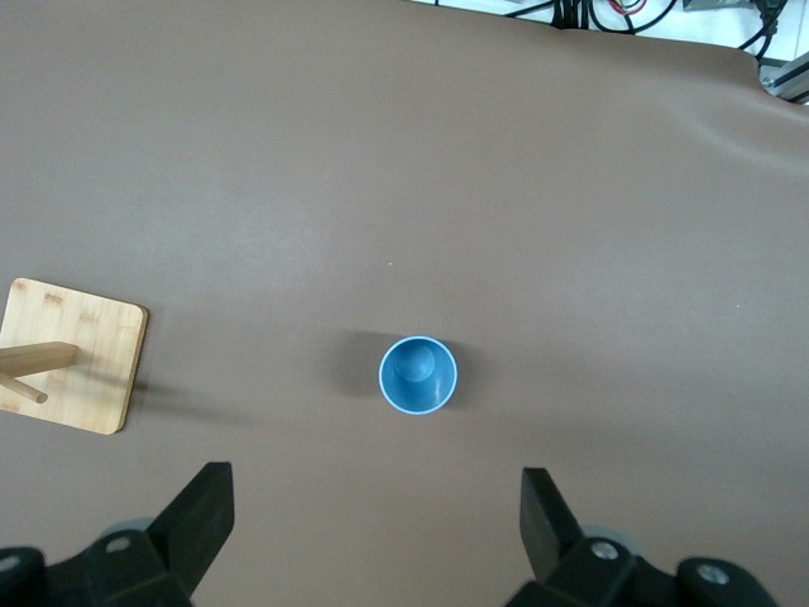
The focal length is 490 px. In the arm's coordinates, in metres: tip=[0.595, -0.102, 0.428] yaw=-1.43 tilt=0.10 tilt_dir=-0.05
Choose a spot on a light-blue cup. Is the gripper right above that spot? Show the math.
Light-blue cup: at (417, 369)
Where the gripper would land: (394, 365)
Gap right in the picture ≈ 0.028 m
Gap up in the picture ≈ -0.006 m
Picture right, in the arm's axes = (cos(yaw), sin(yaw)) = (cos(-1.43), sin(-1.43)) = (0.140, -0.990)
Picture up, in the arm's axes = (-sin(yaw), cos(yaw)) = (0.990, 0.140)
Move = gap right * picture right + gap up * picture up = 0.028 * (0.140, -0.990) + (-0.006) * (0.990, 0.140) = (-0.002, -0.029) m
New position = tip + move = (0.595, -0.102) + (-0.002, -0.029) = (0.593, -0.131) m
Length of the move = sqrt((-0.002)^2 + (-0.029)^2) = 0.029 m
Lined up (within 0.02 m)? 0.029 >= 0.02, so no
